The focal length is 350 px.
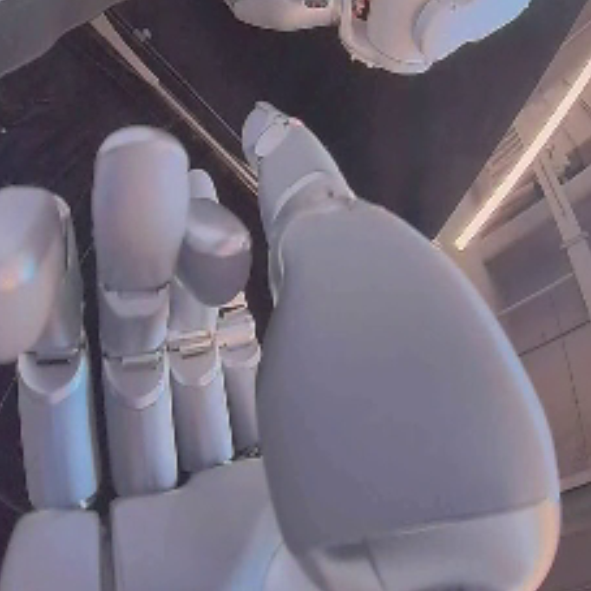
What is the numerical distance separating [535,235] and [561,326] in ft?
2.226

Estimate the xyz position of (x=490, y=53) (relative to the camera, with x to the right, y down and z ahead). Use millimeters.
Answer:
(772, -738, 1108)

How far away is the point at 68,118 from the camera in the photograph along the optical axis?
63.2cm

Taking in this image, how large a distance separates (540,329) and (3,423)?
3136 millimetres

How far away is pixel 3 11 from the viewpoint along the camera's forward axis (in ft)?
0.551

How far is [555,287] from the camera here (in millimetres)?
2372

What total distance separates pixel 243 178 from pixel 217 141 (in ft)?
0.367

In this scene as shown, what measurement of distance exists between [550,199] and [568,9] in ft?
5.080

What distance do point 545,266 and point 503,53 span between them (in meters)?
1.916

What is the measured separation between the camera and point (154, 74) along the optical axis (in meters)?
0.872

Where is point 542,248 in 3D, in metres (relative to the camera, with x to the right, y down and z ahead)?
(2.073, -0.266, 2.507)

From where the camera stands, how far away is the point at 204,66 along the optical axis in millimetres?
953

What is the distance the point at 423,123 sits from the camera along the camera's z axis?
1.246 m

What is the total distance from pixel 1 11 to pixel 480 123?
1.516m

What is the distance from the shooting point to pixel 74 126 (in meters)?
0.640

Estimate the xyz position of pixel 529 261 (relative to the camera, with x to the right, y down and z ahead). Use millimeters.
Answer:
(1983, -186, 2585)

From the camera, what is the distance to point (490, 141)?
4.179 feet

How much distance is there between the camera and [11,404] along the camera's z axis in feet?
1.816
